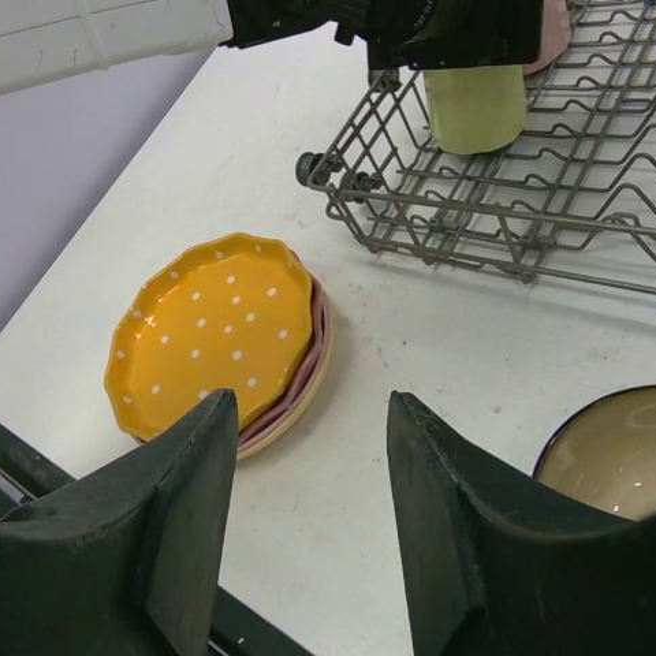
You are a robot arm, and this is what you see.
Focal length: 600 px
Prompt: how far sideways is the orange dotted plate @ (212, 334) from the tool tip
(Unit: metres) Roughly is fine. Use a full sentence.
Response: The left-right offset of the orange dotted plate @ (212, 334) with respect to the end effector is 0.09 meters to the left.

Prompt: Tell me how far into the scene the orange dotted plate @ (212, 334) sits, measured from the camera. (Unit: metres) Roughly is fine. Use a full sentence.
Response: The picture puts the orange dotted plate @ (212, 334) at a depth of 0.49 meters.

